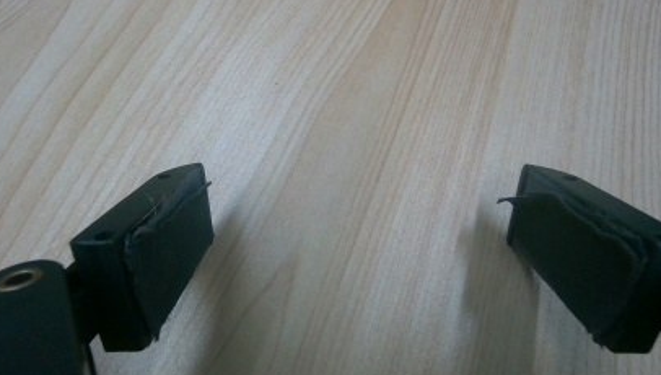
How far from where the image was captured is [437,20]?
5.28 inches

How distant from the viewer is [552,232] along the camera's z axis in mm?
74

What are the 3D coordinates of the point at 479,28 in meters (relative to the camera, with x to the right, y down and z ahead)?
(0.056, -0.060, 0.133)

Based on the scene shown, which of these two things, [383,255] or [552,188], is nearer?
[552,188]

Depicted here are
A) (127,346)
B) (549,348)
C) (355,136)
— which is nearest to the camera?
(127,346)

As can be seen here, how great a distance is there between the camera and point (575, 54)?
0.13 m

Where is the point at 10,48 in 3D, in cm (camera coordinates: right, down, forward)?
(-11.7, -5.1, 12.9)

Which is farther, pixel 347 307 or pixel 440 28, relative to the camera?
pixel 440 28

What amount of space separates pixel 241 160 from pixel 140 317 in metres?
0.06

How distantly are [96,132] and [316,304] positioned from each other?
0.292 feet

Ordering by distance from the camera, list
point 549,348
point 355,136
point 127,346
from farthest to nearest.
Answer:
1. point 355,136
2. point 549,348
3. point 127,346

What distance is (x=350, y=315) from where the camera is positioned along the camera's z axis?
0.09m

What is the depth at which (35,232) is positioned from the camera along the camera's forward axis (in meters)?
0.10

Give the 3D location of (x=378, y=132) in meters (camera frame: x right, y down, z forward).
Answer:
(0.015, -0.017, 0.113)

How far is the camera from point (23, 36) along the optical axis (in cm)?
13.1

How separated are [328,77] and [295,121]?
0.070ft

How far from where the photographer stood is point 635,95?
4.73 inches

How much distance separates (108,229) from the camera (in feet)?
0.20

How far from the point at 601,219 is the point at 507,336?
41mm

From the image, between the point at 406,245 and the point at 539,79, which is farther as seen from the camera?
the point at 539,79

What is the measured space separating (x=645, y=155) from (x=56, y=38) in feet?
0.68

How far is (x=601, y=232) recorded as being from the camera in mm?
61

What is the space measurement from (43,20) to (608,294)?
193 mm
